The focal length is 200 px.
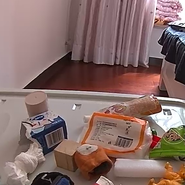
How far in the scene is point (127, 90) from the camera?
58.98 inches

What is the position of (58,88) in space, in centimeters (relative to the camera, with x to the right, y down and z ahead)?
(-26.4, -3.8, 153.3)

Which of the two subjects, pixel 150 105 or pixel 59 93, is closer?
pixel 150 105

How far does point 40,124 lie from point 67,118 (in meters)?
0.109

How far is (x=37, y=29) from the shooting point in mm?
1385

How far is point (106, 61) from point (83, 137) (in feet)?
5.774

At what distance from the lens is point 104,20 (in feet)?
6.222

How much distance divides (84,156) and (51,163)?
0.245 ft

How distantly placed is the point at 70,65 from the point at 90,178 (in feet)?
5.977

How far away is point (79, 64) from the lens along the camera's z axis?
2.067m

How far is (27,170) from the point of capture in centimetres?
28.2

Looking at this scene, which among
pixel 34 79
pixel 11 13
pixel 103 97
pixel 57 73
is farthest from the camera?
pixel 57 73

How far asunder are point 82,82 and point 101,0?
85.1cm

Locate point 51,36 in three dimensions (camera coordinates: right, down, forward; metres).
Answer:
(-0.373, -0.474, 1.652)

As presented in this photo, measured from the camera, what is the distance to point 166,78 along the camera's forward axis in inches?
50.25

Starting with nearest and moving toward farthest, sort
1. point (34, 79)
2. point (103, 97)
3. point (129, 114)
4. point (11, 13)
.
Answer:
1. point (129, 114)
2. point (103, 97)
3. point (11, 13)
4. point (34, 79)

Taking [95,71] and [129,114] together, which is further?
[95,71]

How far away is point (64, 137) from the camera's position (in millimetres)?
366

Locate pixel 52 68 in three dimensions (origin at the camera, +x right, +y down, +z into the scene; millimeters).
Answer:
(-364, -220, 1760)

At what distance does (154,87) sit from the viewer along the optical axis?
1.551m

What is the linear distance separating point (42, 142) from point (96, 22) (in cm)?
179.1

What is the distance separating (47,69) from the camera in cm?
166.6

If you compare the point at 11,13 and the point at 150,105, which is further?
the point at 11,13
